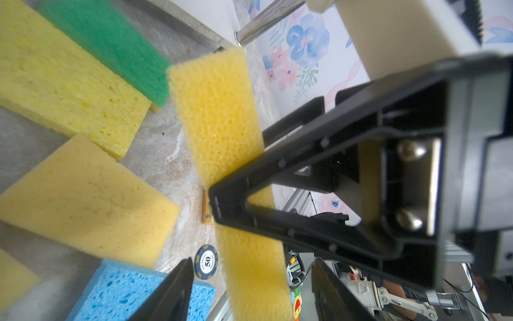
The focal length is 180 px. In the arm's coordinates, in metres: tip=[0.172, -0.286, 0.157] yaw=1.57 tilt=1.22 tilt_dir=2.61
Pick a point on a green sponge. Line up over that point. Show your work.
Green sponge: pixel (89, 20)
Going straight down, the gripper lands at: (250, 268)
Error right in the image ≈ -0.101 m
Error up in the image ≈ 0.204 m
Image right, in the arm's axes = (cos(yaw), sin(yaw)) = (cos(1.57), sin(1.57)) = (0.001, 1.000)
Image up, in the arm's axes = (-sin(yaw), cos(yaw)) = (-1.000, 0.001)
Move = error right × image right + error up × image up = -0.101 × (0.001, 1.000) + 0.204 × (-1.000, 0.001) = (-0.204, -0.101) m
Target = tip + move = (0.172, -0.286) + (-0.204, -0.101) = (-0.032, -0.387) m
Distance to move = √((-0.204)² + (-0.101)²) = 0.228 m
Lined up already (within 0.02 m)? 0.228 ≥ 0.02, so no
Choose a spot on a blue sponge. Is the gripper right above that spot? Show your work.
Blue sponge: pixel (121, 284)
Going straight down, the gripper lands at: (250, 268)
Error right in the image ≈ -0.012 m
Error up in the image ≈ -0.010 m
Image right, in the arm's axes = (cos(yaw), sin(yaw)) = (cos(1.57), sin(1.57)) = (0.001, 1.000)
Image up, in the arm's axes = (-sin(yaw), cos(yaw)) = (-1.000, 0.001)
Move = error right × image right + error up × image up = -0.012 × (0.001, 1.000) + (-0.010) × (-1.000, 0.001) = (0.010, -0.012) m
Target = tip + move = (0.172, -0.286) + (0.010, -0.012) = (0.182, -0.298) m
Distance to move = √(0.010² + (-0.012)²) = 0.016 m
Lined up (within 0.02 m)? 0.016 < 0.02, so yes
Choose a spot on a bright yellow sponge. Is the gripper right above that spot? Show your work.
Bright yellow sponge: pixel (81, 201)
Going straight down, the gripper lands at: (250, 268)
Error right in the image ≈ -0.053 m
Error up in the image ≈ 0.045 m
Image right, in the arm's axes = (cos(yaw), sin(yaw)) = (cos(1.57), sin(1.57)) = (0.001, 1.000)
Image up, in the arm's axes = (-sin(yaw), cos(yaw)) = (-1.000, 0.001)
Move = error right × image right + error up × image up = -0.053 × (0.001, 1.000) + 0.045 × (-1.000, 0.001) = (-0.045, -0.053) m
Target = tip + move = (0.172, -0.286) + (-0.045, -0.053) = (0.127, -0.339) m
Distance to move = √((-0.045)² + (-0.053)²) = 0.070 m
Lined up (within 0.02 m)? 0.070 ≥ 0.02, so no
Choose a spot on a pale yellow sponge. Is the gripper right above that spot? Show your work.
Pale yellow sponge: pixel (57, 86)
Going straight down, the gripper lands at: (250, 268)
Error right in the image ≈ -0.095 m
Error up in the image ≈ 0.127 m
Image right, in the arm's axes = (cos(yaw), sin(yaw)) = (cos(1.57), sin(1.57)) = (0.001, 1.000)
Image up, in the arm's axes = (-sin(yaw), cos(yaw)) = (-1.000, 0.001)
Move = error right × image right + error up × image up = -0.095 × (0.001, 1.000) + 0.127 × (-1.000, 0.001) = (-0.127, -0.095) m
Target = tip + move = (0.172, -0.286) + (-0.127, -0.095) = (0.045, -0.381) m
Distance to move = √((-0.127)² + (-0.095)²) = 0.159 m
Lined up (within 0.02 m)? 0.159 ≥ 0.02, so no
